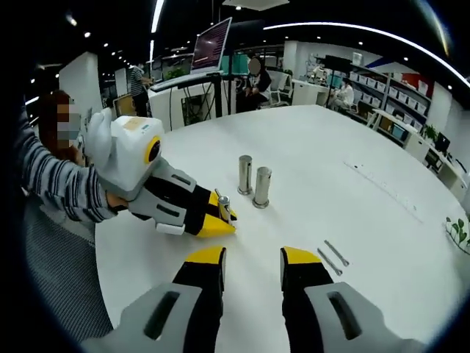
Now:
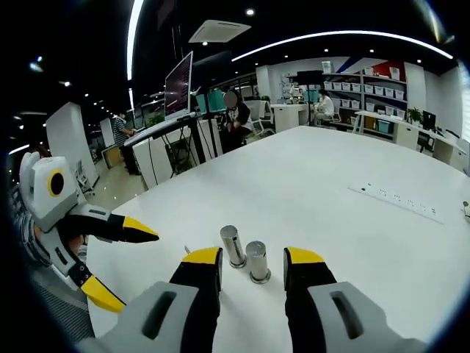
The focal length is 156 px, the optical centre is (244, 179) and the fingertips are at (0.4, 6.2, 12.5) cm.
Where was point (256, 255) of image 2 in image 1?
[263, 174]
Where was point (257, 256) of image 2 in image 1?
[263, 175]
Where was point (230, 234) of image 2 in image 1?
[246, 161]
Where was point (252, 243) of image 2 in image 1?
[261, 168]
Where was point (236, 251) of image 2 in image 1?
[246, 177]
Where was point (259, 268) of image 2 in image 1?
[262, 193]
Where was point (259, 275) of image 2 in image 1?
[261, 200]
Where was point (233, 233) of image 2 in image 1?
[248, 160]
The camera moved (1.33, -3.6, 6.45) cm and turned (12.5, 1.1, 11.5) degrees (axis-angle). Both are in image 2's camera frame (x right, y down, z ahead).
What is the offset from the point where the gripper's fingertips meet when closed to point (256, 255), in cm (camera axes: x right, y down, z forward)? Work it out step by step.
Same point in image 1: (263, 174)
Lens distortion: too large to triangulate
Estimated depth ≈ 13.2 cm
Right of the camera ≈ 1.1 cm
Down from the camera ≈ 7.0 cm
From the fingertips = (right, down, depth) - fingertips = (1.1, 7.0, 13.2) - (0.4, 6.2, 12.5) = (0.7, 0.8, 0.7) cm
Between the fingers? maybe
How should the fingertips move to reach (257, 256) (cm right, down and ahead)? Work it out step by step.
Same point in image 1: (263, 175)
Lens distortion: too large to triangulate
Estimated depth ≈ 13.2 cm
Right of the camera ≈ 1.2 cm
Down from the camera ≈ 7.2 cm
From the fingertips = (right, down, depth) - fingertips = (1.2, 7.2, 13.2) - (0.4, 6.2, 12.5) = (0.8, 1.0, 0.7) cm
Between the fingers? maybe
